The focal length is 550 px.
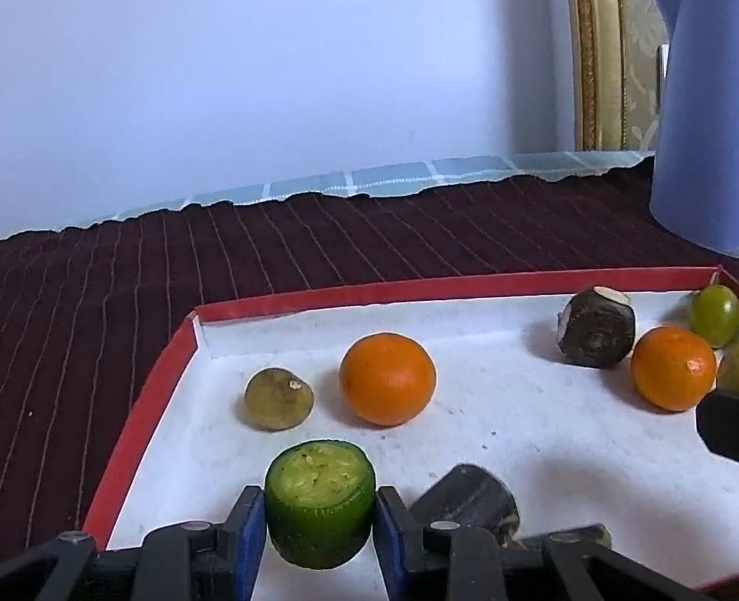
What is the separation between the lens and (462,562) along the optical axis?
3.34 inches

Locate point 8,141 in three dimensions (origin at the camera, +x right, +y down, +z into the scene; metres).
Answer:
(-0.622, -0.302, 0.798)

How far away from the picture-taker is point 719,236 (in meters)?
0.382

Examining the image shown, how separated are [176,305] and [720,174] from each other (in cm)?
42.6

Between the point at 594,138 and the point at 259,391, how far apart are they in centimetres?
64.4

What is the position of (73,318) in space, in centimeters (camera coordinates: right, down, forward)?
(-22.0, 0.9, 37.2)

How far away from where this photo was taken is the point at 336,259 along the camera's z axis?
40.9 centimetres

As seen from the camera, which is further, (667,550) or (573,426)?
(573,426)

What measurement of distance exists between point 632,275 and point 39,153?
918 mm

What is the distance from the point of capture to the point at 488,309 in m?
0.296

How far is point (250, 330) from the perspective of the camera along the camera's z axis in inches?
11.43

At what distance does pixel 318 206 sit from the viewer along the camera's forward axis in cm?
50.5

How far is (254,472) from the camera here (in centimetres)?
22.9

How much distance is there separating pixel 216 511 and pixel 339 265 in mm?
223

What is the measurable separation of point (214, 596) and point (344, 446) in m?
0.065

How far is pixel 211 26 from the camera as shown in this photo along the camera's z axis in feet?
2.408

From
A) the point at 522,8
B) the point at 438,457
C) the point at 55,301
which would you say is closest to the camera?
the point at 438,457

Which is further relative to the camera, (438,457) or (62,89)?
(62,89)

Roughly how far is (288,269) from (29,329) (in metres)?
0.208

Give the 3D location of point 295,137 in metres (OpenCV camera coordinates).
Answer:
(-0.109, -0.253, 0.826)

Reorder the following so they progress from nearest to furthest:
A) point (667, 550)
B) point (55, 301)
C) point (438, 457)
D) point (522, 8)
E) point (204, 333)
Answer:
1. point (667, 550)
2. point (438, 457)
3. point (204, 333)
4. point (55, 301)
5. point (522, 8)

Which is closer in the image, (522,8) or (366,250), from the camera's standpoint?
(366,250)

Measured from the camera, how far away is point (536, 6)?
0.716 meters
